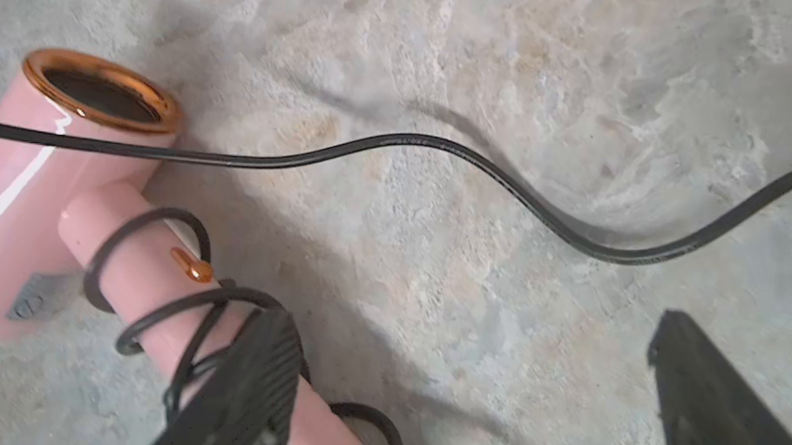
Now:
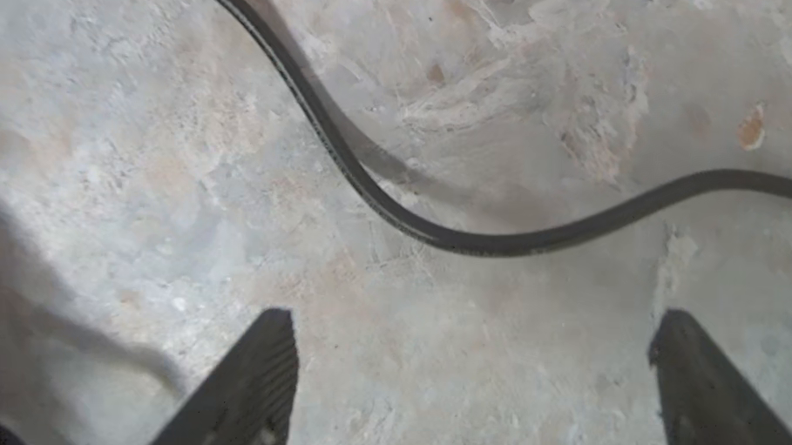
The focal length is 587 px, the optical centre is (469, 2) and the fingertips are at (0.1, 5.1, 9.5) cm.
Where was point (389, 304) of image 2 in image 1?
[625, 344]
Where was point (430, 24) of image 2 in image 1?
[593, 140]
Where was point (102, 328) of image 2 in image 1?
[449, 400]
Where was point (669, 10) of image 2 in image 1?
[756, 74]
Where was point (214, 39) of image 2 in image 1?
[468, 192]
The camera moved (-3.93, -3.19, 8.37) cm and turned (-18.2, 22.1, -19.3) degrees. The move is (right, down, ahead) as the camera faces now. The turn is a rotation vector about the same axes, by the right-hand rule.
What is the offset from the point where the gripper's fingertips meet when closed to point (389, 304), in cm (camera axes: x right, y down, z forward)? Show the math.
In image 1: (625, 344)
Lens distortion: small
With the camera's turn undone = (625, 344) rotated by (18.2, -22.1, 19.3) degrees = (314, 121)
Disparity in y = 121 - 304 = -183 px
Pixels from centre = 121 - 2 = 119 px
Depth = (focal length × move down - pixels from centre × move ahead) / disparity = (587 × (-3.19) - 119 × 8.37) / (-183) = (-1872.53 - 996.03) / (-183) = -2868.56 / (-183) = 15.7 cm
Right of the camera ≈ -2.1 cm
Down from the camera ≈ 7.5 cm
From the fingertips = (right, down, depth) - fingertips = (-2.1, 7.5, 15.7) - (0.1, 5.1, 9.5) = (-2.2, 2.4, 6.2) cm
If I closed now, would that point be between the fingertips? no
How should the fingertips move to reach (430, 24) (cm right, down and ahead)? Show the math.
In image 1: (593, 140)
Lens distortion: small
With the camera's turn undone = (593, 140) rotated by (18.2, -22.1, 19.3) degrees = (346, -54)
Disparity in x = 346 - 430 = -84 px
Pixels from centre = 346 - 469 = -123 px
Depth = (focal length × move right - pixels from centre × move ahead) / disparity = (587 × (-3.93) - (-123) × 8.37) / (-84) = (-2306.91 - (-1029.51)) / (-84) = -1277.4 / (-84) = 15.2 cm
Right of the camera = (x - centre x) × depth / focal length = (430 - 469) × 15.2 / 587 = -1.0 cm
Down from the camera = (y - centre y) × depth / focal length = (24 - 2) × 15.2 / 587 = 0.6 cm
From the fingertips = (right, down, depth) - fingertips = (-1.0, 0.6, 15.2) - (0.1, 5.1, 9.5) = (-1.1, -4.5, 5.7) cm
If I closed now, would that point be between the fingertips? no
